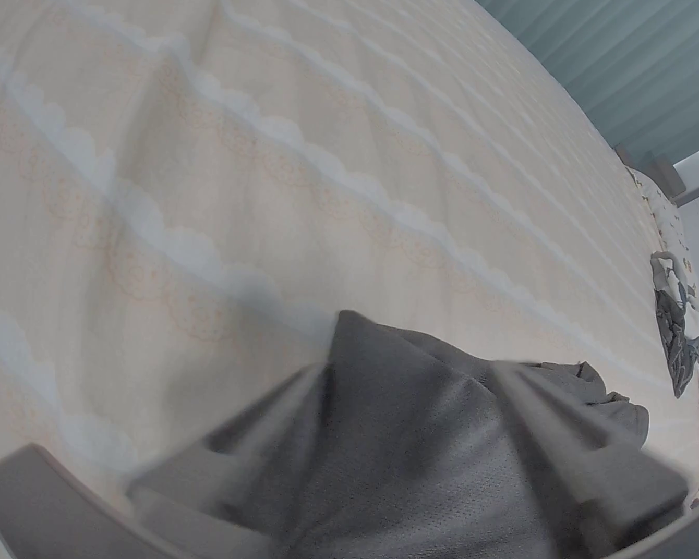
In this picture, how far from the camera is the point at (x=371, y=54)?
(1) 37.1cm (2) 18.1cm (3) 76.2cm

2

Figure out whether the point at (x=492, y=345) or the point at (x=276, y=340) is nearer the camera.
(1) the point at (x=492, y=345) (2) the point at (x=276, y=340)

2

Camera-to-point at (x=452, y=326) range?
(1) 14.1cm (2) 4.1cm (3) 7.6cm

1

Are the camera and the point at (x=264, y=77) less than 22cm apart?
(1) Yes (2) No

1

